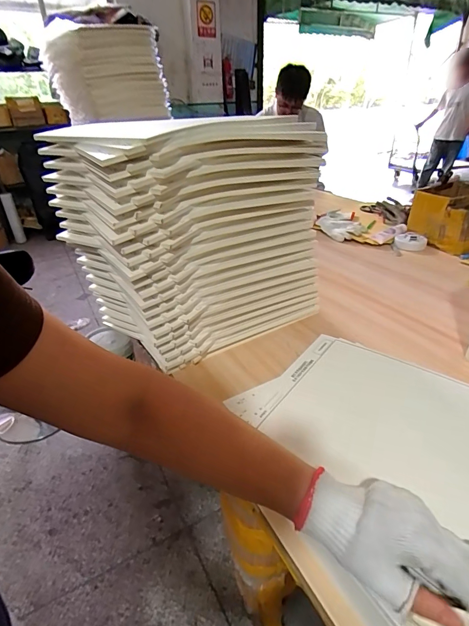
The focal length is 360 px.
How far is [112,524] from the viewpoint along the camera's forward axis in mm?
1257

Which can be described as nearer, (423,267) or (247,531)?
(247,531)

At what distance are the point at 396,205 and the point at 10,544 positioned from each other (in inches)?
70.56

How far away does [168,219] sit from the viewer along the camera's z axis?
1.698 feet

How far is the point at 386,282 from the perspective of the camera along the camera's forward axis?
3.175 ft

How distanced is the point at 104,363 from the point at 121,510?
121.4 centimetres

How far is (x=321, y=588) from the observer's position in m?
0.363

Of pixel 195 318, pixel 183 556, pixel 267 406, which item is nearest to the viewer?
pixel 267 406

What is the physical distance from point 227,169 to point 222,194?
0.123ft

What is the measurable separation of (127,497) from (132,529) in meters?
0.128

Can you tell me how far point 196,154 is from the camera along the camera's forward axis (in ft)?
1.632

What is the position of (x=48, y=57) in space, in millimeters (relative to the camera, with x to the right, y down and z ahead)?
(-837, -1147, 1626)

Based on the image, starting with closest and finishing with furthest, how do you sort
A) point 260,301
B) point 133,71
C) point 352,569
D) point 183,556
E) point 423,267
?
1. point 352,569
2. point 260,301
3. point 423,267
4. point 183,556
5. point 133,71

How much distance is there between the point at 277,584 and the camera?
0.767 meters

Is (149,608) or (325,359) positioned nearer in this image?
(325,359)

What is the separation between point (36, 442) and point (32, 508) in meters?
0.321

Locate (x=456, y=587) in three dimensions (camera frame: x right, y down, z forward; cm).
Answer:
(15.5, 19.1, 25.2)

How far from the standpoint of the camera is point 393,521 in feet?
0.945

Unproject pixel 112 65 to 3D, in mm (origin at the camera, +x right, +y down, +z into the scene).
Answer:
(-532, -1073, 1572)

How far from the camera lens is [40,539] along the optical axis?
1223 millimetres

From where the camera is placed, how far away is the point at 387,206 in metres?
1.340

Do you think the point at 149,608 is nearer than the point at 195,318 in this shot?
No

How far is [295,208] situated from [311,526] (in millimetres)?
522
